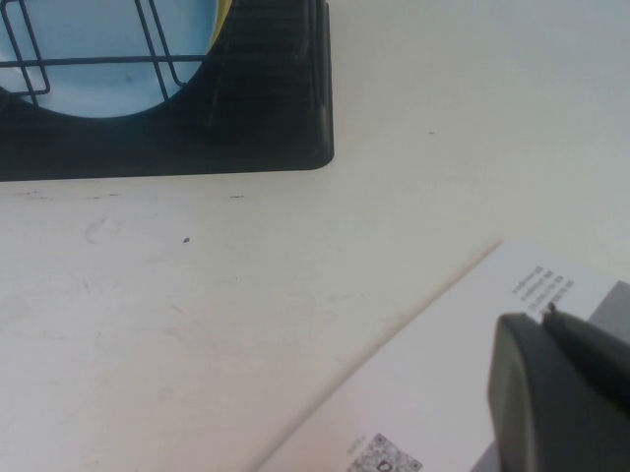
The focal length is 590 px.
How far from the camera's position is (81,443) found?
0.25 meters

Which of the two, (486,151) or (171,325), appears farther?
(486,151)

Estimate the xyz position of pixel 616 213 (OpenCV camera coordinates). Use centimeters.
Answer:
(18.5, -1.7, 35.8)

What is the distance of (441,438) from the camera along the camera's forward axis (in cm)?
23.6

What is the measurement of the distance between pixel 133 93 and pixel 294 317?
0.21m

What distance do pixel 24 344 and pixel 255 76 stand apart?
0.853 ft

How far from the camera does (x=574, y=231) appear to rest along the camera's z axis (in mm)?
346

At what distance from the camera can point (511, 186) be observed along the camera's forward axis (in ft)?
1.25

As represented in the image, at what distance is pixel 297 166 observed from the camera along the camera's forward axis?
1.282 ft

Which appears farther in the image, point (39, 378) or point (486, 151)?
point (486, 151)

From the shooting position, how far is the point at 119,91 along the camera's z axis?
41.3 cm

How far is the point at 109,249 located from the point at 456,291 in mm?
199

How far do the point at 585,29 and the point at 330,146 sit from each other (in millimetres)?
271

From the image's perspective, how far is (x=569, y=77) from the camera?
0.46 metres

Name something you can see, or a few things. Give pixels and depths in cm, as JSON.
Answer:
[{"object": "white printed sheet", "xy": [443, 374], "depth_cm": 26.3}]

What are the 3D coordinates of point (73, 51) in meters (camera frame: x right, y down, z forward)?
(-0.158, -0.130, 0.406)

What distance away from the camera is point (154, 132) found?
41.2 centimetres

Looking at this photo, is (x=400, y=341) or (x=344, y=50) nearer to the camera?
(x=400, y=341)
